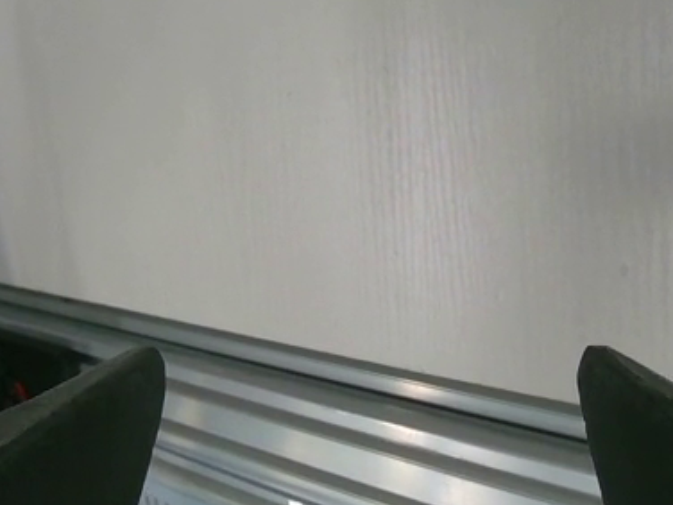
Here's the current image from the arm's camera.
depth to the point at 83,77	0.41 m
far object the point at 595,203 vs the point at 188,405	the point at 188,405
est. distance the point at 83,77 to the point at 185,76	0.09 m
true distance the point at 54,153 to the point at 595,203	0.33 m
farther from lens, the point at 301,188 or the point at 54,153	the point at 54,153
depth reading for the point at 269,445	0.39 m
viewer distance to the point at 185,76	0.36 m
